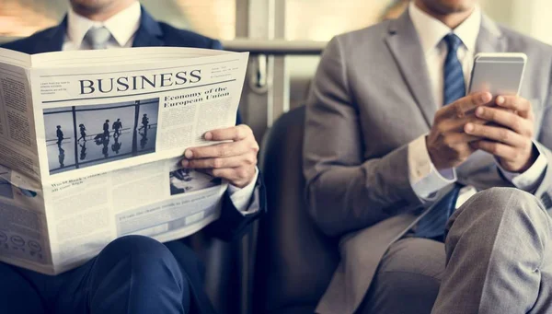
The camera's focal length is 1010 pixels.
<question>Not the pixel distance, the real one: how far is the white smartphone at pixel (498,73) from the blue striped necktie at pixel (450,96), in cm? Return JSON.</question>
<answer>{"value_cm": 16.1}</answer>
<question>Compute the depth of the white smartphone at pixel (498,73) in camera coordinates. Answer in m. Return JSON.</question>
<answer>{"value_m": 1.368}</answer>
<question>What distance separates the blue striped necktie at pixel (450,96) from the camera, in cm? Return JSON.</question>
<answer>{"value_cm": 152.3}</answer>
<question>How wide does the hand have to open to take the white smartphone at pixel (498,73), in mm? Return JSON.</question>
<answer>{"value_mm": 74}</answer>
